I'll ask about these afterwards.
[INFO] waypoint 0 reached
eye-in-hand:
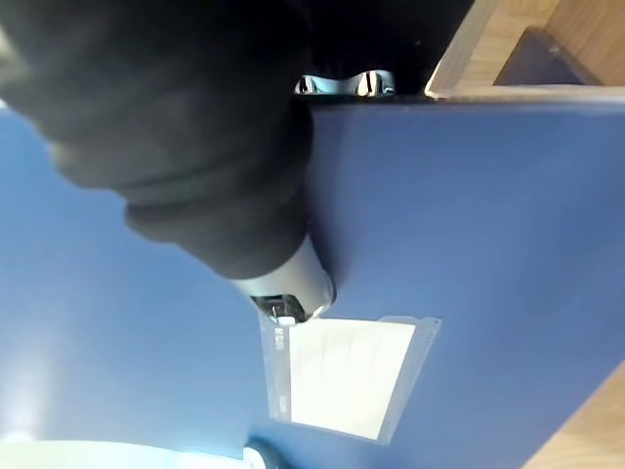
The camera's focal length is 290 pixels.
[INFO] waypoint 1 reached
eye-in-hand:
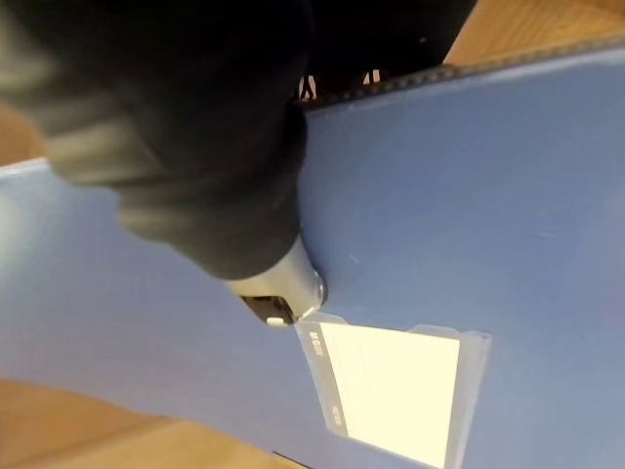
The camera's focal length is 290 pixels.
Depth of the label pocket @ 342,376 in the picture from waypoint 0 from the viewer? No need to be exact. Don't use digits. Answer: one hundred thirty-seven millimetres
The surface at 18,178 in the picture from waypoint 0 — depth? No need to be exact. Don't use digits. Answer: eighty-eight millimetres
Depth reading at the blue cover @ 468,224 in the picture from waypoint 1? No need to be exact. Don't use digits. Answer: seventy-four millimetres
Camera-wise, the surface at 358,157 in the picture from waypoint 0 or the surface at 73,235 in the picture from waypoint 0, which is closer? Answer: the surface at 358,157 in the picture from waypoint 0
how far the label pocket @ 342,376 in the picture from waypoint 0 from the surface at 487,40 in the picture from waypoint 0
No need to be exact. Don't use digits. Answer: six hundred forty-five millimetres
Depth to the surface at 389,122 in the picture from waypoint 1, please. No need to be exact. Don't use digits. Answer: sixty-eight millimetres
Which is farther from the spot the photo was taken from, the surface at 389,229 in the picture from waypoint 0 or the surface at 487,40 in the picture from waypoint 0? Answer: the surface at 487,40 in the picture from waypoint 0
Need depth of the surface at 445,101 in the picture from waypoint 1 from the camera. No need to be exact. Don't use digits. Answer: sixty-two millimetres
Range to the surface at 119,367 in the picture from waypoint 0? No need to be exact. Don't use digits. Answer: one hundred forty-eight millimetres
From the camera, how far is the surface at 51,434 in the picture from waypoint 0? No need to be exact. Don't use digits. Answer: one hundred eighty-five millimetres
